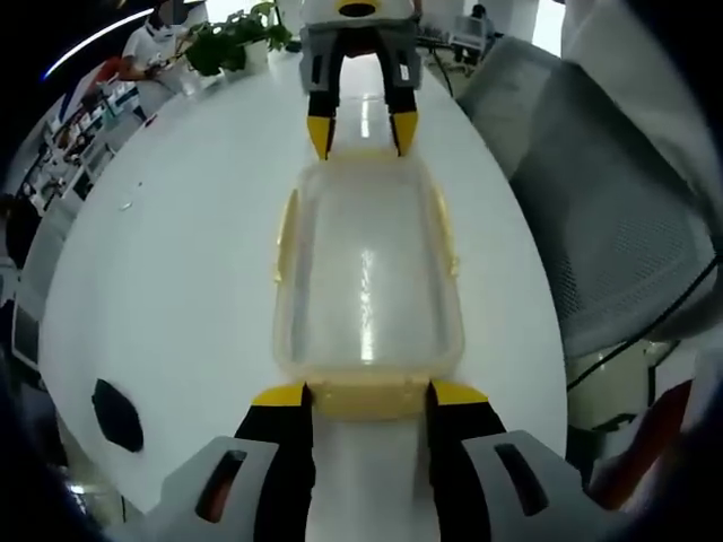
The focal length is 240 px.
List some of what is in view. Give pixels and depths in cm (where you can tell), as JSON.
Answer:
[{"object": "potted plant", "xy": [232, 40]}, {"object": "white table", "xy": [170, 248], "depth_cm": 20.1}, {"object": "black mouse", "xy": [116, 414]}, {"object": "grey mesh chair", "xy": [610, 215]}, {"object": "clear plastic container", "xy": [367, 271]}]

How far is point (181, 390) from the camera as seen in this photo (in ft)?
0.447

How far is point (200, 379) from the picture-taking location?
14.2 centimetres

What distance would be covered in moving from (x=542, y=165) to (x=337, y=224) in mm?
251

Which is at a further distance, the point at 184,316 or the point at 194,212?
the point at 194,212

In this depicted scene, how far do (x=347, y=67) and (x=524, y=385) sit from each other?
0.689m

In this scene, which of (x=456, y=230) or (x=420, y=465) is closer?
(x=420, y=465)

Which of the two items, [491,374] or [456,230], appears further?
[456,230]

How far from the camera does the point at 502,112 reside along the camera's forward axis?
0.868ft

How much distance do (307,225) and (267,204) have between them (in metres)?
0.067

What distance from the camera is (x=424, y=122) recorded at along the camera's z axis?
0.921 ft

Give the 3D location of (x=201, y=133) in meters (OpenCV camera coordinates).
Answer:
(-0.324, -0.270, 0.326)

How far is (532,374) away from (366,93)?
0.456 m

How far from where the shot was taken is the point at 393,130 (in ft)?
0.595

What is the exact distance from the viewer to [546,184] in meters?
0.204

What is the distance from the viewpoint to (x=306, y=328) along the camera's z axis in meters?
0.162

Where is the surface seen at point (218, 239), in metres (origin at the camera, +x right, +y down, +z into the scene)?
(-0.145, -0.031, 0.201)

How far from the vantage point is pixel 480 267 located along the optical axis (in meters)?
0.180
